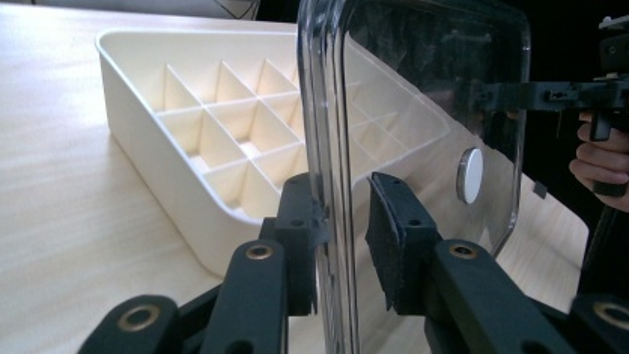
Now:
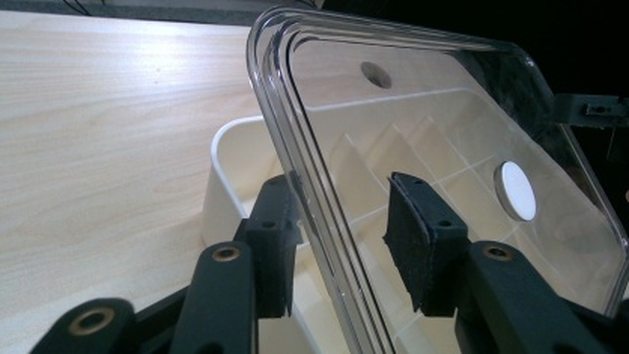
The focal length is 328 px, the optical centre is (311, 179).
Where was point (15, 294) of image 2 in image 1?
out of view
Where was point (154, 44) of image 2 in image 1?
[70, 23]
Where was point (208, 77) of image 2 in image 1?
hidden
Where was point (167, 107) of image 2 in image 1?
[83, 61]
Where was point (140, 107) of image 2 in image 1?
[59, 60]
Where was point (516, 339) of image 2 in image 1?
on the gripper
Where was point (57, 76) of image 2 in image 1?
out of view
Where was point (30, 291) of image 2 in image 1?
out of view
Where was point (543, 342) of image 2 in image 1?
on the gripper
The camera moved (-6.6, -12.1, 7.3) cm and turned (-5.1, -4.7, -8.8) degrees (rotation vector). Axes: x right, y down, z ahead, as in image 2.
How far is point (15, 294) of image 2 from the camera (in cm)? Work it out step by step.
Same point in image 1: out of view, so can't triangulate
Depth by eye ≈ 15.3 cm
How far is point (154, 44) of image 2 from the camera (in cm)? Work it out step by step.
Same point in image 1: (70, 23)
Lens distortion: small
Corrected for the turn = (70, 23) rotated by (5.1, 4.7, 8.8) degrees = (126, -39)
Parallax in y = -39 − 44 = -83 px
Pixels from centre = -39 − 179 = -218 px
Depth = (focal length × move down − pixels from centre × move ahead) / parallax = (328 × (-12.1) − (-218) × 7.3) / (-83) = (-3968.8 − (-1591.4)) / (-83) = -2377.4 / (-83) = 28.6 cm
